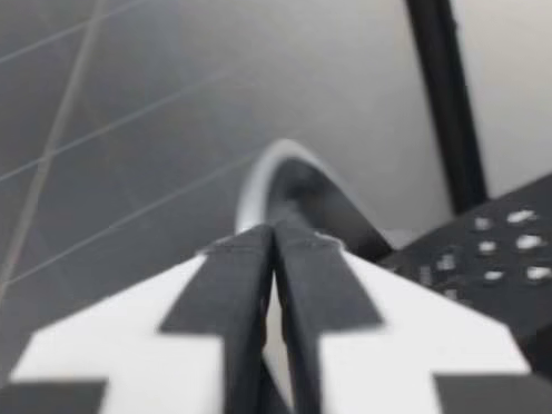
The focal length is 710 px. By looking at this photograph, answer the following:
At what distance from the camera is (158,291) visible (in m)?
0.083

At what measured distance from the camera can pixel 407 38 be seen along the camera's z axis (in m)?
0.405

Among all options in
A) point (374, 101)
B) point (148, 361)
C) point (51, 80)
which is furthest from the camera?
point (374, 101)

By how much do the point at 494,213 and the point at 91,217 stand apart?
7.69 inches

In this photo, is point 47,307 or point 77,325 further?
point 47,307

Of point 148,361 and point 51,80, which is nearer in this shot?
point 148,361

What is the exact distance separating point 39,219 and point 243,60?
0.128 meters

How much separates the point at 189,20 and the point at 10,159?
107 millimetres

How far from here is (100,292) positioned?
36.1 cm

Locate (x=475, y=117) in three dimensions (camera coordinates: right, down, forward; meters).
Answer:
(0.120, -0.054, 0.426)

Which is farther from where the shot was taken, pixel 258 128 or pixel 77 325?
pixel 258 128

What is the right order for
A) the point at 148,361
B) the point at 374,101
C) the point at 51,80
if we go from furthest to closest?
the point at 374,101, the point at 51,80, the point at 148,361

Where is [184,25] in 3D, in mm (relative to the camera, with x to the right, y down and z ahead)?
(-44, -88, 343)

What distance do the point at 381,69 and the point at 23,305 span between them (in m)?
0.229

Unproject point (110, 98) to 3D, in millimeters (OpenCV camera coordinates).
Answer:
(-78, -51, 336)

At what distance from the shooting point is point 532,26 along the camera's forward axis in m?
0.384

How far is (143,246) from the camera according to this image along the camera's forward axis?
1.199ft

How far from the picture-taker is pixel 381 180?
1.396 ft

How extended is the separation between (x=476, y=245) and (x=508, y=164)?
0.758 ft

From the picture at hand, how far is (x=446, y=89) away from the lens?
413mm

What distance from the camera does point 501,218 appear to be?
9.43 inches

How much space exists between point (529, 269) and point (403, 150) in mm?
220

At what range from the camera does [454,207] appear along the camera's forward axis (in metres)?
0.454
